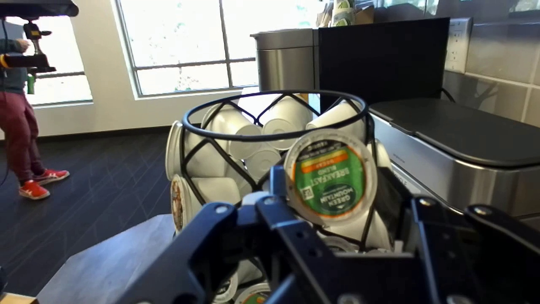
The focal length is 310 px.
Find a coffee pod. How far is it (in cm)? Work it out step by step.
Location: (330, 170)
Endpoints: (325, 128), (337, 225)
Size in the image = √((337 - 325)² + (225 - 128)²) = 98 px
True size ≈ 4.9 cm
Distance = focal length × true size / size in the image = 310 × 4.9 / 98 = 15.5 cm
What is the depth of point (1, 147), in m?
3.996
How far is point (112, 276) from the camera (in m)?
1.732
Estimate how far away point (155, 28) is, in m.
3.772
